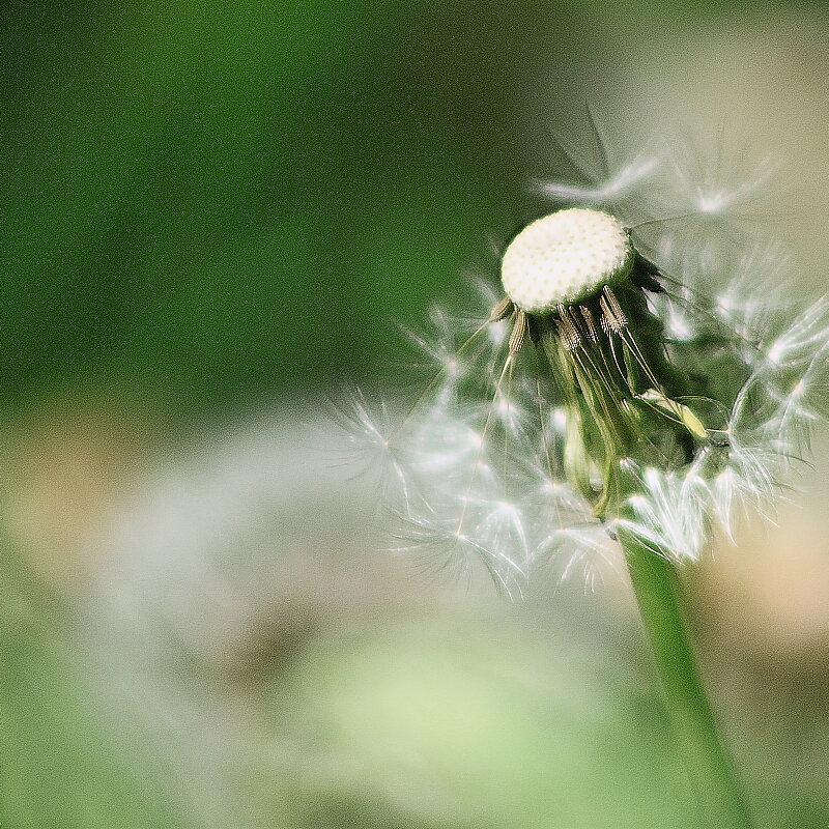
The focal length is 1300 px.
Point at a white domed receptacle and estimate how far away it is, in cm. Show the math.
Position in the image: (565, 259)
Opposite edges: (502, 285), (627, 235)
Size in pixels = sqrt((627 - 502)^2 + (285 - 235)^2) = 135 px
Physical size: about 1.0 cm
Distance from the camera = focal length * physical size / size in pixels = 1300 * 1.0 / 135 = 9.6 cm
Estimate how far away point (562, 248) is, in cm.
10.1
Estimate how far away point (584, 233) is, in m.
0.10
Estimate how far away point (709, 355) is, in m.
0.11
